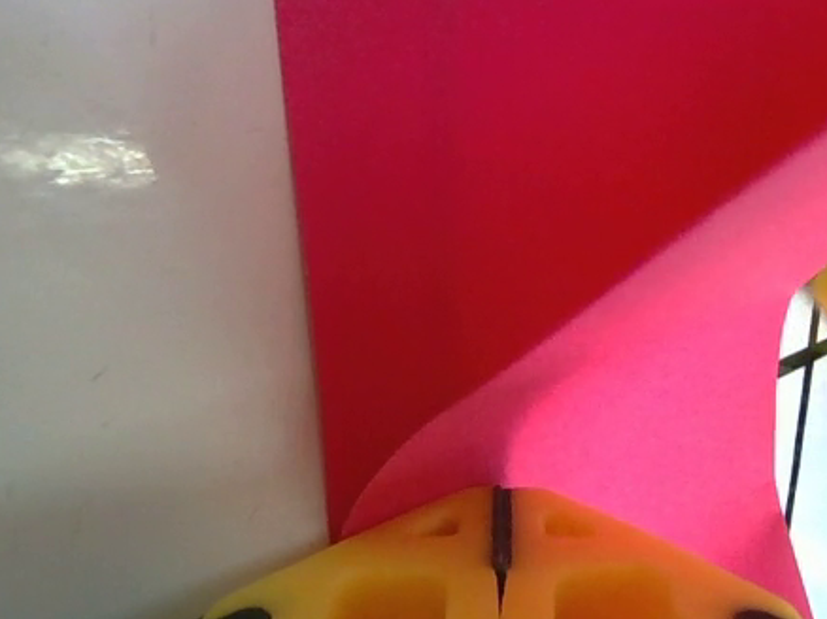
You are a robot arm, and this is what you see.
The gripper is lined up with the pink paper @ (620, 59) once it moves 13 millimetres to the right and 54 millimetres up.
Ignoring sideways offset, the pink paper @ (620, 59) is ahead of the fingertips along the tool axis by 17 millimetres.
